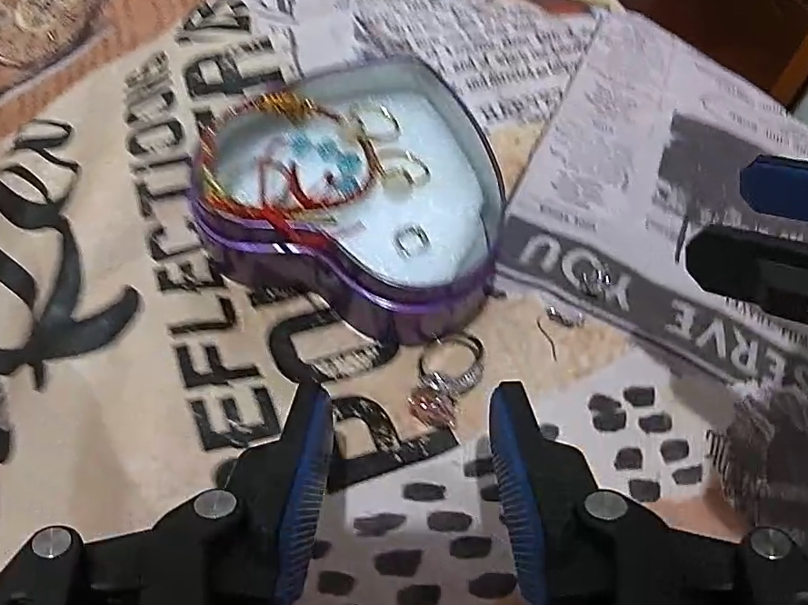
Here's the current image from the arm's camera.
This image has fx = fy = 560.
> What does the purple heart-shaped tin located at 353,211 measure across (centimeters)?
Width-wise, the purple heart-shaped tin located at 353,211 comes in at 10 cm.
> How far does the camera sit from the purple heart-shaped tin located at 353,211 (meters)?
The camera sees the purple heart-shaped tin located at 353,211 at a depth of 0.17 m.
